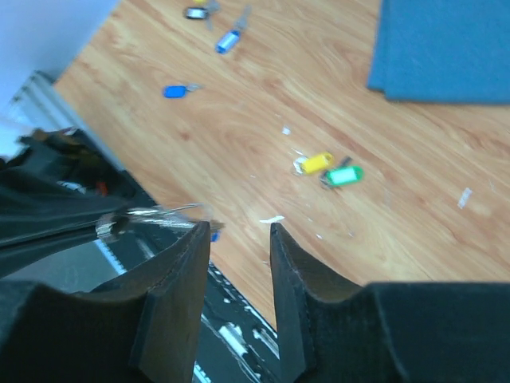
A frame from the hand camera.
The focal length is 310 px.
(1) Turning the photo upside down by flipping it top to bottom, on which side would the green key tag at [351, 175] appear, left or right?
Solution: right
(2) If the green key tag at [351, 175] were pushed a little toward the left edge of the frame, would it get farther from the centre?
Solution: no
